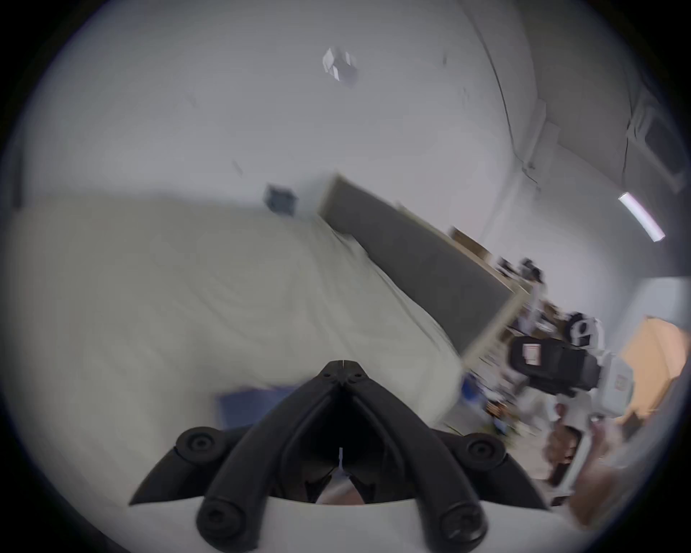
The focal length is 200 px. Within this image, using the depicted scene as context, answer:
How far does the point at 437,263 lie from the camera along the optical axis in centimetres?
75.0

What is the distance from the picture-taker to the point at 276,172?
3.396 ft

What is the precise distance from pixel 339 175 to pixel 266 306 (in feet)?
3.65

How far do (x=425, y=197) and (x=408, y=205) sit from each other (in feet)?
0.97

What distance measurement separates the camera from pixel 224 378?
0.982 feet

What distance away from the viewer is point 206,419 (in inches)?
8.72

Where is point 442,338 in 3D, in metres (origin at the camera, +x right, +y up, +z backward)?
(0.356, -0.228, -0.682)

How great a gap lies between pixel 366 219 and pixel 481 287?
645mm

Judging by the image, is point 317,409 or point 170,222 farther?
point 170,222

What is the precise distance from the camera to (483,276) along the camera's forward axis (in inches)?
24.18

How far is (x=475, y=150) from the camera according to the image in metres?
2.05

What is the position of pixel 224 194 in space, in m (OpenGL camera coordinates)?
(-0.661, 0.448, -0.926)

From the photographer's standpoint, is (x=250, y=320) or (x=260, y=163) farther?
(x=260, y=163)

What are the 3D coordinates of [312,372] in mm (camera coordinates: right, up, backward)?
(-71, -204, -403)

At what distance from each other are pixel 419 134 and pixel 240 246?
170.1 centimetres

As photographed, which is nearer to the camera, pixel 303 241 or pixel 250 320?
pixel 250 320

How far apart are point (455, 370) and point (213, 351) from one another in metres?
0.71

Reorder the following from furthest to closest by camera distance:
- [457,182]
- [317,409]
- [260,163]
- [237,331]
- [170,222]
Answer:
[457,182] → [260,163] → [170,222] → [237,331] → [317,409]

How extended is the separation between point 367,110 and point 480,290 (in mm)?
1292

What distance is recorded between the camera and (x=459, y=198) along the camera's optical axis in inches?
98.27

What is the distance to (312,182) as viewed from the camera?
3.963ft

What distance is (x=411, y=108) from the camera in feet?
3.96

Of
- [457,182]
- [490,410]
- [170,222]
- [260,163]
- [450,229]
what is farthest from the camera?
[450,229]
